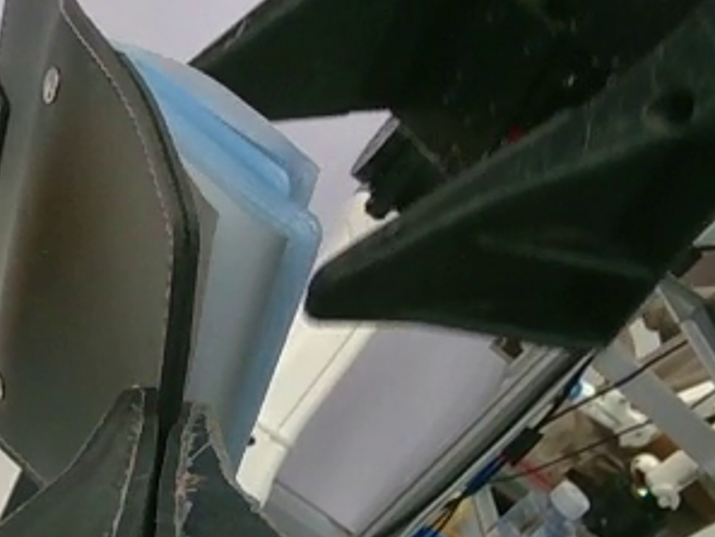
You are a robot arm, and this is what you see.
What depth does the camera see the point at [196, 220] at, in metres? 0.131
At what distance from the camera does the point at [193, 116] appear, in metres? 0.154
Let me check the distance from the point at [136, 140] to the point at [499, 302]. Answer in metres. 0.106
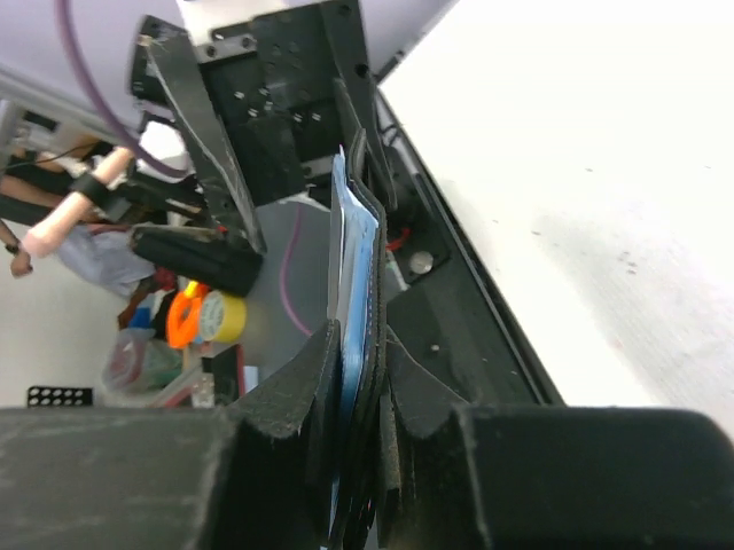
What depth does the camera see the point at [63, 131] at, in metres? 0.786
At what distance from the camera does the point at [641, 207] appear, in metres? 0.414
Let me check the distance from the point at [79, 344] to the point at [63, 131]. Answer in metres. 1.884
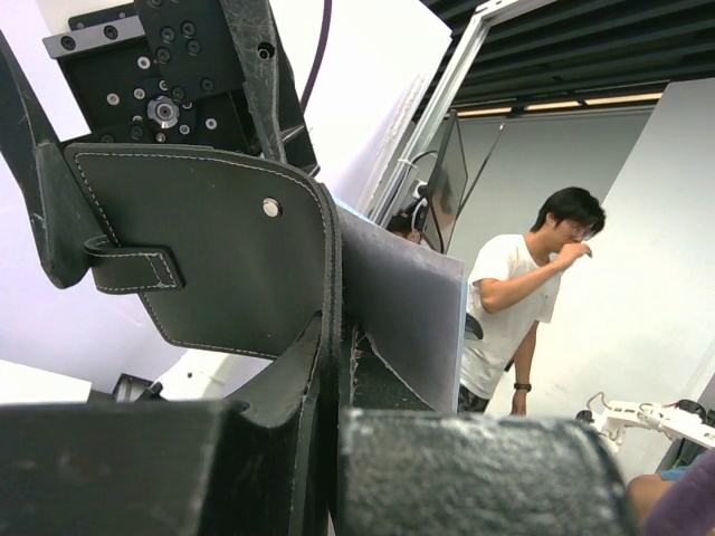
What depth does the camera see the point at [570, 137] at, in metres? 3.368
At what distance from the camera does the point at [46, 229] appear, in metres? 0.160
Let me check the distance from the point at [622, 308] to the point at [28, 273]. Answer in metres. 2.521
